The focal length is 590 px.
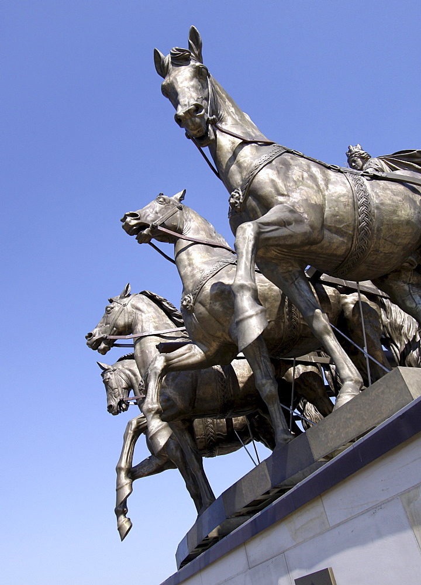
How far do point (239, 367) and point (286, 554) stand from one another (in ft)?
14.9

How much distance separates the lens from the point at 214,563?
623cm

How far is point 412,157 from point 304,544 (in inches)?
191

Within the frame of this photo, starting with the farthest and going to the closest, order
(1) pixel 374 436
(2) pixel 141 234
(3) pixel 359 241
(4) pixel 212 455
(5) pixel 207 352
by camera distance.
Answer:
(4) pixel 212 455, (2) pixel 141 234, (5) pixel 207 352, (3) pixel 359 241, (1) pixel 374 436

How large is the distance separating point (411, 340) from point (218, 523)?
12.1 ft

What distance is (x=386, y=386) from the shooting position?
4.24 metres

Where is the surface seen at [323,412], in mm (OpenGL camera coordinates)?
(1673, -1777, -8750)

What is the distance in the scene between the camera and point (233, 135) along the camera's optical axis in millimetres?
6457

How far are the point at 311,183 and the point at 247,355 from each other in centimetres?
185

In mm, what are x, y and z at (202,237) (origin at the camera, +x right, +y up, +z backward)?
(-121, 785, -8367)

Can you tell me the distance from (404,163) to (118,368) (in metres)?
6.68

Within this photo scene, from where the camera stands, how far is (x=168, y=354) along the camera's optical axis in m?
7.02

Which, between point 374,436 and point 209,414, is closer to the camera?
point 374,436

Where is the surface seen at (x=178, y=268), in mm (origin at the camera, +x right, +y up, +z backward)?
(-425, 324, -7855)

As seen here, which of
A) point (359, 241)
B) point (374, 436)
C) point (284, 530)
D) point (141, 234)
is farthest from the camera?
point (141, 234)

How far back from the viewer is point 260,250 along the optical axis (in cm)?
554

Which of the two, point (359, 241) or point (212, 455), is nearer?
point (359, 241)

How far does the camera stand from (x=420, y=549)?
327 centimetres

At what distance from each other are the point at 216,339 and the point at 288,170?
2.17 m

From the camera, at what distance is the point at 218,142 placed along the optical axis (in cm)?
648

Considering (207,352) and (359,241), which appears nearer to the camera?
(359,241)

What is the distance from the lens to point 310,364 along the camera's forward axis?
9.02 m

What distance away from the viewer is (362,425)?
4.37 metres
